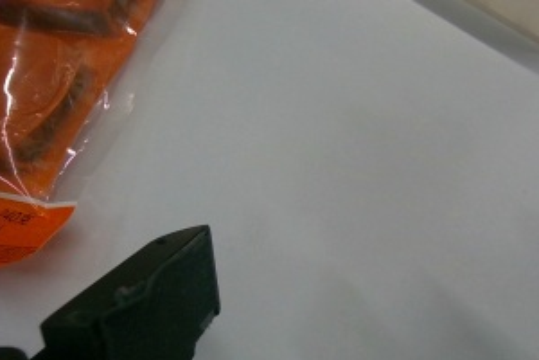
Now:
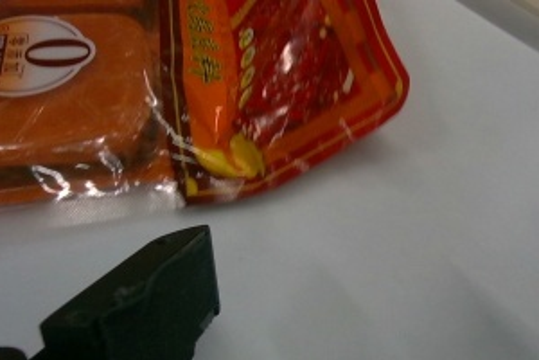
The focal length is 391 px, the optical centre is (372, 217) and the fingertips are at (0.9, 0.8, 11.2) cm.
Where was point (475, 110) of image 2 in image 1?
[443, 109]
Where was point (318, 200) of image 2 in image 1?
[299, 193]
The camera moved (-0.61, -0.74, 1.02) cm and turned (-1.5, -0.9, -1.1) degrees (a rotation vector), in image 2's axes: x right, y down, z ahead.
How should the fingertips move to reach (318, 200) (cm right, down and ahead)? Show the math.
In image 1: (299, 193)
Lens distortion: small
Without the rotation = (299, 193) rotated by (1.5, 0.9, 1.1) degrees = (306, 181)
Shift in y = 181 - 200 = -19 px
Pixels from centre = 181 - 217 = -36 px
Depth = (focal length × move down - pixels from centre × move ahead) / shift = (391 × (-0.74) - (-36) × 1.02) / (-19) = (-289.34 - (-36.72)) / (-19) = -252.62 / (-19) = 13.3 cm
Right of the camera = (x - centre x) × depth / focal length = (318 - 372) × 13.3 / 391 = -1.8 cm
Down from the camera = (y - centre y) × depth / focal length = (200 - 217) × 13.3 / 391 = -0.6 cm
From the fingertips = (right, down, depth) - fingertips = (-1.8, -0.6, 13.3) - (0.9, 0.8, 11.2) = (-2.7, -1.4, 2.1) cm
Between the fingers? no
